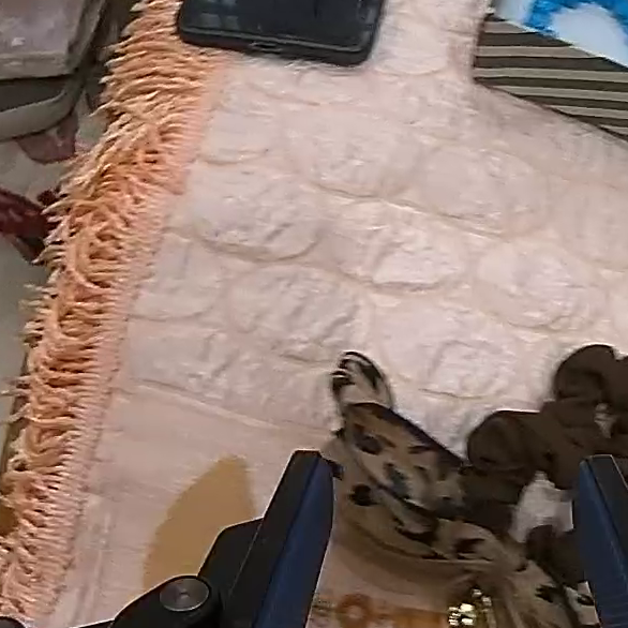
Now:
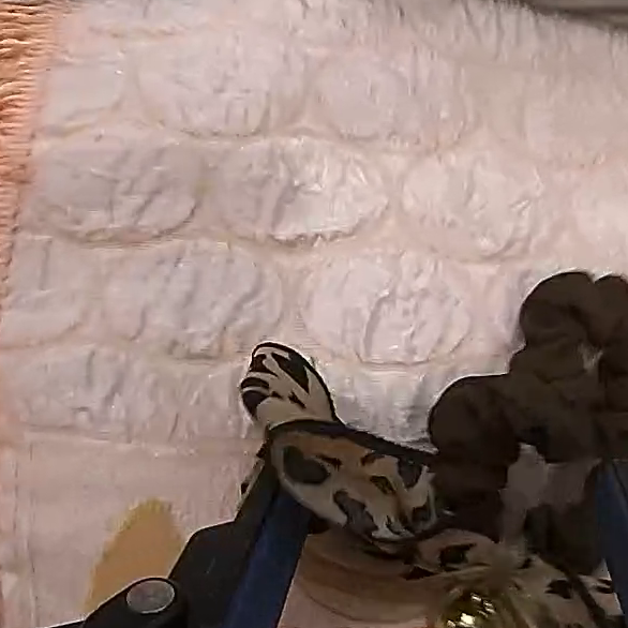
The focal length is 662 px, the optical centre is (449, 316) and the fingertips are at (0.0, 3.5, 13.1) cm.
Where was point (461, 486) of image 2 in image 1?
[483, 495]
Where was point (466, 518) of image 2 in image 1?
[482, 518]
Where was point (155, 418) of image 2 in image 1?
[251, 396]
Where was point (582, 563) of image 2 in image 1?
[569, 578]
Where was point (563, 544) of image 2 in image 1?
[555, 562]
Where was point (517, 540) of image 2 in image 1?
[518, 548]
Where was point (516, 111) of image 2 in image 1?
[578, 215]
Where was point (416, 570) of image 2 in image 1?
[433, 553]
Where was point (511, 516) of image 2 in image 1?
[518, 530]
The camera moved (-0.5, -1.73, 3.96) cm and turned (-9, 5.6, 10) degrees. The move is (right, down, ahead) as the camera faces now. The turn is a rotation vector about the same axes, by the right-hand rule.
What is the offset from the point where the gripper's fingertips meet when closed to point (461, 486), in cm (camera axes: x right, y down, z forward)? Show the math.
Match in image 1: (483, 495)
Lens distortion: small
With the camera's turn undone = (483, 495) rotated by (9, -5.6, -10) degrees = (439, 385)
Disparity in y = 385 - 486 = -101 px
Pixels from centre = 385 - 316 = 69 px
Depth = (focal length × move down - pixels from centre × move ahead) / disparity = (662 × (-1.73) - 69 × 3.96) / (-101) = (-1145.26 - 273.24) / (-101) = -1418.5 / (-101) = 14.0 cm
Right of the camera = (x - centre x) × depth / focal length = (461 - 449) × 14.0 / 662 = 0.3 cm
Down from the camera = (y - centre y) × depth / focal length = (486 - 316) × 14.0 / 662 = 3.6 cm
From the fingertips = (right, down, depth) - fingertips = (0.3, 3.6, 14.0) - (0.0, 3.5, 13.1) = (0.3, 0.1, 0.9) cm
Would closing now pinch that exact spot? maybe
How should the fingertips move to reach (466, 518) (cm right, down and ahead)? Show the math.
Match in image 1: (482, 518)
Lens distortion: small
With the camera's turn undone = (482, 518) rotated by (9, -5.6, -10) degrees = (442, 406)
Disparity in y = 406 - 518 = -112 px
Pixels from centre = 406 - 316 = 90 px
Depth = (focal length × move down - pixels from centre × move ahead) / disparity = (662 × (-1.73) - 90 × 3.96) / (-112) = (-1145.26 - 356.4) / (-112) = -1501.66 / (-112) = 13.4 cm
Right of the camera ≈ 0.4 cm
Down from the camera ≈ 4.3 cm
From the fingertips = (right, down, depth) - fingertips = (0.4, 4.3, 13.4) - (0.0, 3.5, 13.1) = (0.4, 0.8, 0.3) cm
Would closing now pinch that exact spot? yes
